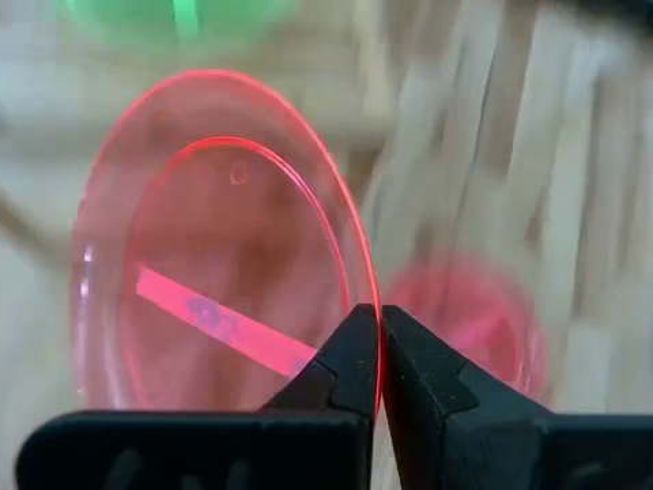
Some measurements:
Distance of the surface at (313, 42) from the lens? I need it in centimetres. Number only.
47.1
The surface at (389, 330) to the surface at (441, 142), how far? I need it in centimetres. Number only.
40.4
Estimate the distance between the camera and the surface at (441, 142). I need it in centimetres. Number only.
45.6
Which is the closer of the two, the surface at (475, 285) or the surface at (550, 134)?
surface at (475, 285)
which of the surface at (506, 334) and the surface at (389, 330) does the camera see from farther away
surface at (506, 334)
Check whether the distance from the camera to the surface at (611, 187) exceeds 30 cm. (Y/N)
Y
